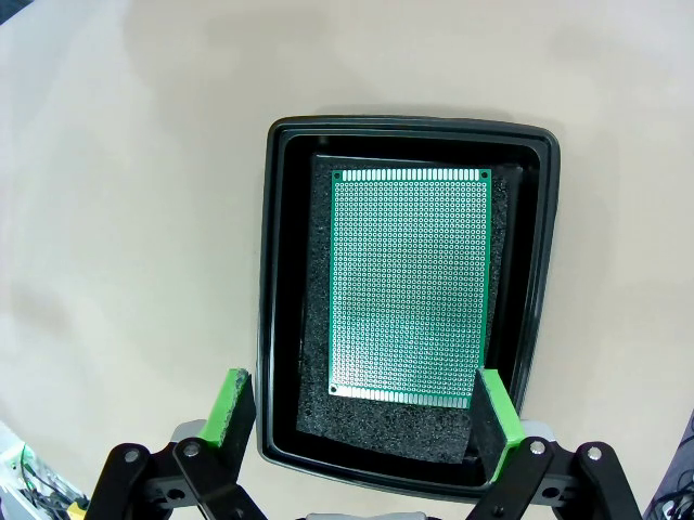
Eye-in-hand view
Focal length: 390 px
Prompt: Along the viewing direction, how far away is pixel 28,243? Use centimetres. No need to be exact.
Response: 31

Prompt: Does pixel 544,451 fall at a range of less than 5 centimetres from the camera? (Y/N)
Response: N

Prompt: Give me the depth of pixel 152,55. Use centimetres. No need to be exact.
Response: 24

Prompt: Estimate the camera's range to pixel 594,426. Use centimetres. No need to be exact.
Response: 18

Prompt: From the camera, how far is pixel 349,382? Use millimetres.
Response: 207

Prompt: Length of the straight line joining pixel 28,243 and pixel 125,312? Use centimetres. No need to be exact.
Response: 17

